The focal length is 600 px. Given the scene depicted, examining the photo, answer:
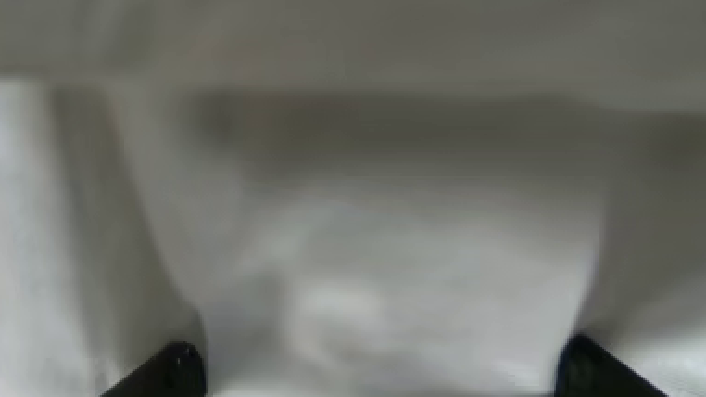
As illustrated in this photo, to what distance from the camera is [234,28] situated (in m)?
0.076

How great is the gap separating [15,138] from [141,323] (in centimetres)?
3.6

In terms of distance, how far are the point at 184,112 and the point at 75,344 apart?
45mm

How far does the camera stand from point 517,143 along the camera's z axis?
81 millimetres

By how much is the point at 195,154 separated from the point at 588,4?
0.056 meters

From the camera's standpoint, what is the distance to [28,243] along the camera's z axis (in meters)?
0.090

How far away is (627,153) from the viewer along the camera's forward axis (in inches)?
3.17

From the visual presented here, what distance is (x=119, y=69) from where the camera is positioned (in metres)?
0.078

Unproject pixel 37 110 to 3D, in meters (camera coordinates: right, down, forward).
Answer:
(-0.042, -0.012, 0.079)

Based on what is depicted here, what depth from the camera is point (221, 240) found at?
92 mm

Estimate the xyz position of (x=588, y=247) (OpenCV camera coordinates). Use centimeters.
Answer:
(3.5, 0.7, 8.9)

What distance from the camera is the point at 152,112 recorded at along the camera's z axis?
8.1 centimetres

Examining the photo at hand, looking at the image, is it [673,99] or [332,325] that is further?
[332,325]

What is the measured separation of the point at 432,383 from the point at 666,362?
3.8 cm

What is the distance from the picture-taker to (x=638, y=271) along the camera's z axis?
9.1 cm

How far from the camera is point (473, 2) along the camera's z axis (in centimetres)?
7.3

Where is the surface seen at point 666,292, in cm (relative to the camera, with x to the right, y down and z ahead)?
(4.8, 1.4, 9.2)

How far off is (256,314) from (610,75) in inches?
2.52

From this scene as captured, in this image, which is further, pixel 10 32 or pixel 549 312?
pixel 549 312

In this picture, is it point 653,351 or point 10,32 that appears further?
point 653,351
